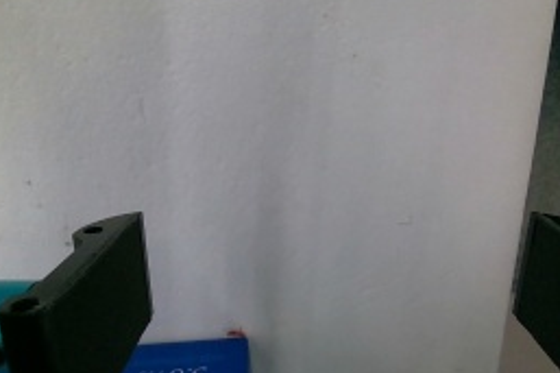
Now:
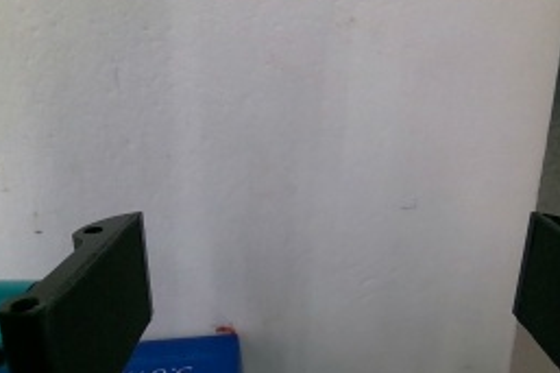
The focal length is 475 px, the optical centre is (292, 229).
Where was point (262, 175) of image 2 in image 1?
[271, 193]
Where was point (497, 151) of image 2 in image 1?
[486, 171]
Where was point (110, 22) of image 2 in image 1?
[136, 58]
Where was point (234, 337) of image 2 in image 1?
[243, 340]
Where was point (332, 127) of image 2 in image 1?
[335, 150]
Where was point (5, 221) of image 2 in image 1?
[38, 234]
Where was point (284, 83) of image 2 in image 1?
[292, 111]
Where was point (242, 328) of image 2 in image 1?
[251, 332]
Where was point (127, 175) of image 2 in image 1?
[149, 193]
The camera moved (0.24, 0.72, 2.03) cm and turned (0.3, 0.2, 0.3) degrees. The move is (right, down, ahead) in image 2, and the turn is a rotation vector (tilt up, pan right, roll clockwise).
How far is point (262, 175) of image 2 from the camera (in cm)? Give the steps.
In image 1: (271, 193)
Lens distortion: small
Corrected for the turn = (271, 193) rotated by (-0.3, -0.2, -0.3) degrees = (269, 196)
Disparity in y = 196 - 175 = 21 px
Pixels from centre = 196 - 229 = -33 px
Depth = (focal length · move down - pixels from centre · move ahead) / disparity = (475 · 0.72 - (-33) · 2.03) / 21 = (342 - (-66.99)) / 21 = 408.99 / 21 = 19.5 cm
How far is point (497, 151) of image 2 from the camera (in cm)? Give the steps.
In image 1: (486, 171)
Lens distortion: small
Corrected for the turn = (486, 171) rotated by (-0.3, -0.2, -0.3) degrees = (484, 173)
Disparity in y = 173 - 151 = 22 px
Pixels from centre = 173 - 229 = -56 px
Depth = (focal length · move down - pixels from centre · move ahead) / disparity = (475 · 0.72 - (-56) · 2.03) / 22 = (342 - (-113.68)) / 22 = 455.68 / 22 = 20.7 cm
